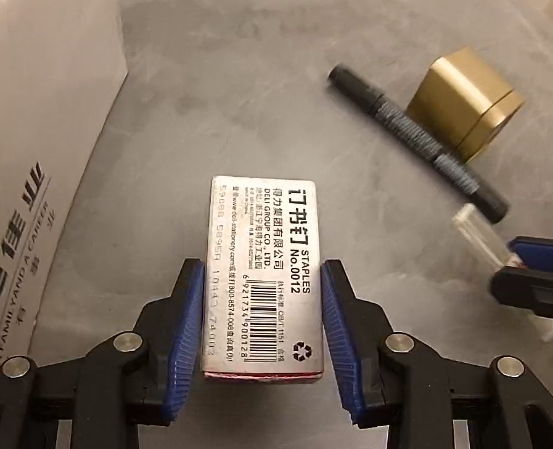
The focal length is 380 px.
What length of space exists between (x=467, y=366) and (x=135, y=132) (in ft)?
0.577

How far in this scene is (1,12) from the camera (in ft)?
0.223

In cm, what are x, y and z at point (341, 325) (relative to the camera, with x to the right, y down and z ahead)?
(1.6, 2.5, 9.2)

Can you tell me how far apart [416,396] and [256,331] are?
56 mm

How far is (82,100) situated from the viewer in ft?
0.457

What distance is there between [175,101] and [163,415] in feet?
0.547

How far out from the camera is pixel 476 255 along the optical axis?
0.157 metres

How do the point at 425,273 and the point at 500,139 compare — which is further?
the point at 500,139

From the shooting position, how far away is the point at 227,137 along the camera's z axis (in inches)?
7.44

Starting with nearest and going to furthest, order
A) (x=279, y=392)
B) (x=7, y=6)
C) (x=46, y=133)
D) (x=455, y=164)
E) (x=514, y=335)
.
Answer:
1. (x=7, y=6)
2. (x=46, y=133)
3. (x=279, y=392)
4. (x=514, y=335)
5. (x=455, y=164)

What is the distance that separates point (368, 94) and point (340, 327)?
0.155 metres

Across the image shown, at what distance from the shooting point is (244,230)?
12.3 cm

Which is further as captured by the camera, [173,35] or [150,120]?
[173,35]

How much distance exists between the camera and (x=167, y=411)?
7.0cm

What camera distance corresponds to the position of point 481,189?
7.35 inches

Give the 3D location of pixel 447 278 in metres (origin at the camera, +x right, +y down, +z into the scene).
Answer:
(0.085, 0.029, 0.174)

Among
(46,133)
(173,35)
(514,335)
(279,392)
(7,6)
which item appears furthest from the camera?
(173,35)

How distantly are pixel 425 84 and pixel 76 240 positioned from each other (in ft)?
0.644

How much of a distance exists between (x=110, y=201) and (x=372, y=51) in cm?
20.3

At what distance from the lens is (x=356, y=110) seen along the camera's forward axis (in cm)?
21.4

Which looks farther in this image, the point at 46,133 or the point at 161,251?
the point at 161,251

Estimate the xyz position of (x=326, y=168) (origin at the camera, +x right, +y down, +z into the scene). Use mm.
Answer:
(25, -28, 191)

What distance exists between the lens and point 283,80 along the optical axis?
0.705 ft
